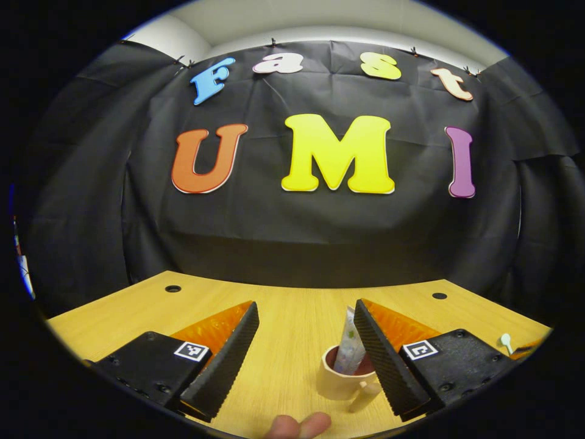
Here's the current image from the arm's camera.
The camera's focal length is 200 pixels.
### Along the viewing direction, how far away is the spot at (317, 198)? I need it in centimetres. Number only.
56.9

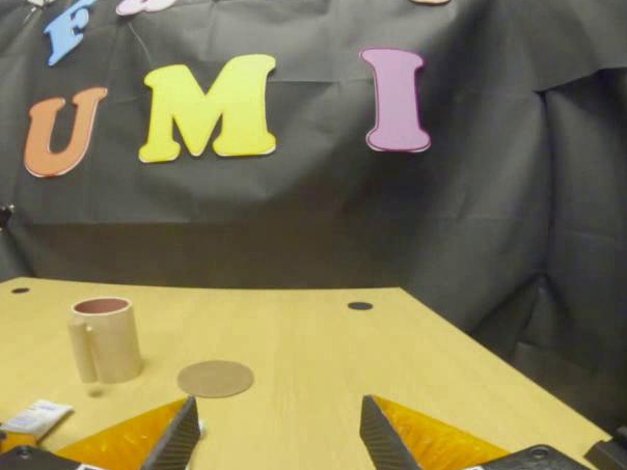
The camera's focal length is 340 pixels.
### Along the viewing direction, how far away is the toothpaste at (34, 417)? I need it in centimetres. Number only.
18.1

